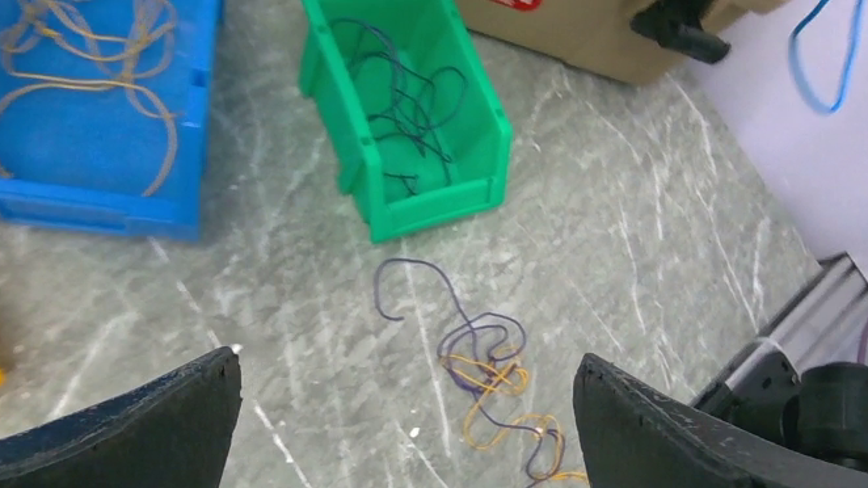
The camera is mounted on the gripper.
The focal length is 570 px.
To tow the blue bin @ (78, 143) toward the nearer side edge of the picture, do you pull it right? no
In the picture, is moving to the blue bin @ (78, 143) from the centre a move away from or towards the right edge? away from
